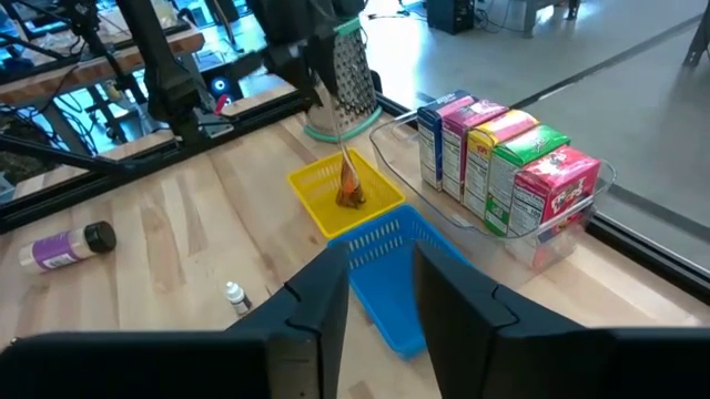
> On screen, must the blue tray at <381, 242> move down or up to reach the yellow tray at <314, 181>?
Up.
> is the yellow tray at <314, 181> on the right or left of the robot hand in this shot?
Left.
